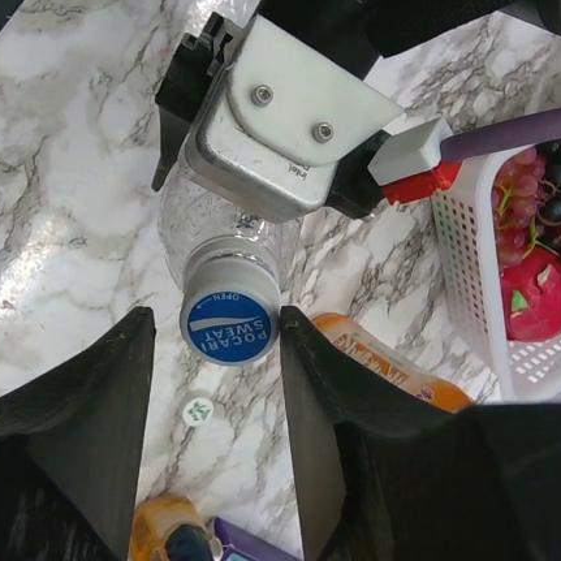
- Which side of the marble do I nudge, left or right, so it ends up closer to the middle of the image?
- left
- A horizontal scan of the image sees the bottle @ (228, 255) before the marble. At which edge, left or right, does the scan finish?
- left
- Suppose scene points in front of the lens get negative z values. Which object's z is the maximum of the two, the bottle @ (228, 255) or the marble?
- the bottle
